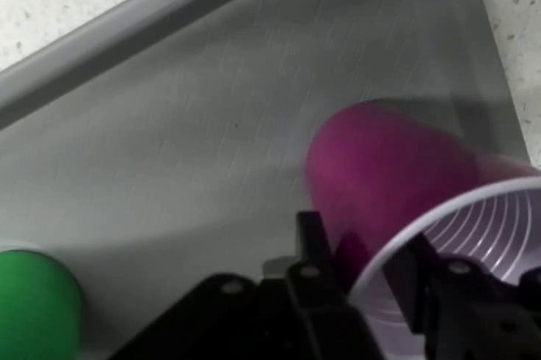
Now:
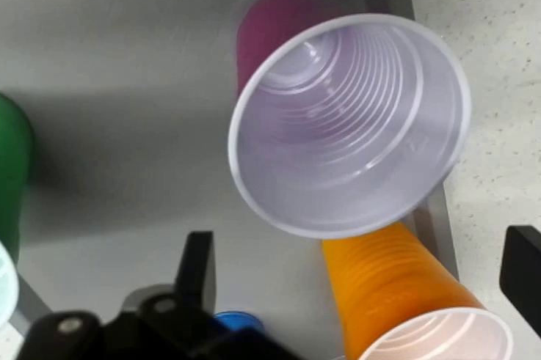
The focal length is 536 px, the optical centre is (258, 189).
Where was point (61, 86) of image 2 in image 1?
[110, 238]
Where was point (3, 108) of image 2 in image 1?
[46, 273]
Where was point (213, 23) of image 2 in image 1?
[277, 148]
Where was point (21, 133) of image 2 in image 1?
[68, 299]
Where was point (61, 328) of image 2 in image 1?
on the gripper
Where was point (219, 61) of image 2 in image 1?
[287, 188]
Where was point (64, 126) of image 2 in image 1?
[116, 280]
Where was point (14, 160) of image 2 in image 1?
[61, 339]
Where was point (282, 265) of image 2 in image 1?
out of view
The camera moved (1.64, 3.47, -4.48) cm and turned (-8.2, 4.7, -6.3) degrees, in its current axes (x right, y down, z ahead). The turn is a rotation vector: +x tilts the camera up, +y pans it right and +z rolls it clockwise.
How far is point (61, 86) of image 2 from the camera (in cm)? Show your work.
Match in image 1: (110, 238)
Lens distortion: small
Corrected for the turn = (110, 238) rotated by (8.2, -4.7, 6.3) degrees = (61, 142)
Disparity in y = 142 - 86 = 56 px
Pixels from centre = 142 - 189 = -47 px
Depth = (focal length × move down - pixels from centre × move ahead) / disparity = (536 × 3.47 - (-47) × (-4.48)) / 56 = (1859.92 - 210.56) / 56 = 1649.36 / 56 = 29.5 cm
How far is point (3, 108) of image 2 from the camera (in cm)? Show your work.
Match in image 1: (46, 273)
Lens distortion: small
Corrected for the turn = (46, 273) rotated by (8.2, -4.7, 6.3) degrees = (-8, 171)
Disparity in y = 171 - 108 = 63 px
Pixels from centre = 171 - 189 = -18 px
Depth = (focal length × move down - pixels from centre × move ahead) / disparity = (536 × 3.47 - (-18) × (-4.48)) / 63 = (1859.92 - 80.64) / 63 = 1779.28 / 63 = 28.2 cm
